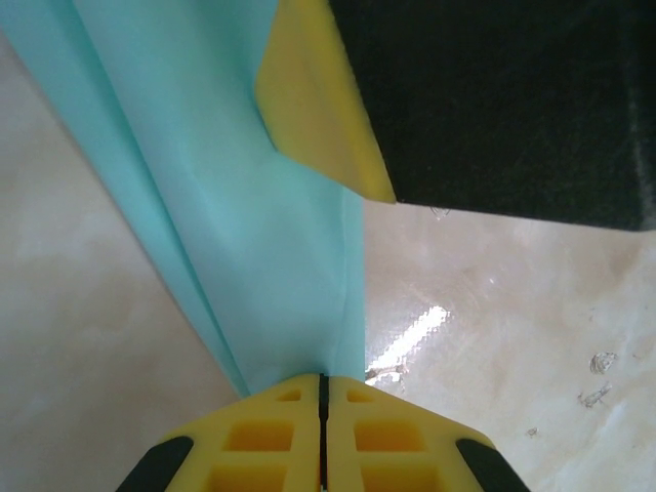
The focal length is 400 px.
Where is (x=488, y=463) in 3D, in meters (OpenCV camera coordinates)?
(0.024, 0.031, 0.057)

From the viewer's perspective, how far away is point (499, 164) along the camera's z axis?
0.046 meters

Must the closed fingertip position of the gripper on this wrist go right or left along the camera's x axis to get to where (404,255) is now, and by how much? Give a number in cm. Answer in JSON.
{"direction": "right", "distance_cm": 2.0}

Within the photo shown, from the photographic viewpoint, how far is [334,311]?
0.313ft

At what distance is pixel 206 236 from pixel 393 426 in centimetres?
5.3

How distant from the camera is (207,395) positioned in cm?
8.9

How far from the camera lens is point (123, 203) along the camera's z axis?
0.273ft

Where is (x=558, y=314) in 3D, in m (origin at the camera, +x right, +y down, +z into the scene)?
(0.069, 0.019, 0.116)

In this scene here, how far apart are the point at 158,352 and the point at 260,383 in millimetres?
23

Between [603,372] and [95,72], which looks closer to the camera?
[95,72]

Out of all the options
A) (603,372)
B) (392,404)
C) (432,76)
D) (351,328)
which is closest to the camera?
(432,76)

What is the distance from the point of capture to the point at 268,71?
71 mm

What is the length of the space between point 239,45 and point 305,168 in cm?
3.0

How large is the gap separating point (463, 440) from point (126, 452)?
0.068 meters

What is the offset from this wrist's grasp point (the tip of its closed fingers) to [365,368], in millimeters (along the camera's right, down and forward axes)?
(10, -5, 6)

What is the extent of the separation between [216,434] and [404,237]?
0.062m

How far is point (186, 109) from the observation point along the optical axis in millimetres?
84

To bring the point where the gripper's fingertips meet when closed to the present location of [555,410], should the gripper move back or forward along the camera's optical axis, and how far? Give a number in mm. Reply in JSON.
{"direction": "forward", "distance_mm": 22}

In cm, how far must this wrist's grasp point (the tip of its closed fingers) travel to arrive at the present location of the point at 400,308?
2.8

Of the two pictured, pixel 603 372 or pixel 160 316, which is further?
pixel 603 372

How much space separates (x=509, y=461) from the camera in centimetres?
11.2

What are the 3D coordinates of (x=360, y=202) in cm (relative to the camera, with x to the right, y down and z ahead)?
(0.9, -1.1, 9.8)

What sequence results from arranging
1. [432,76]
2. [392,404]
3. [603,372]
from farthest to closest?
[603,372], [392,404], [432,76]

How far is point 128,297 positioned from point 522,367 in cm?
10.4

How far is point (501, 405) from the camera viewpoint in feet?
0.363

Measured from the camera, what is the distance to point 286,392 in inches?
3.18
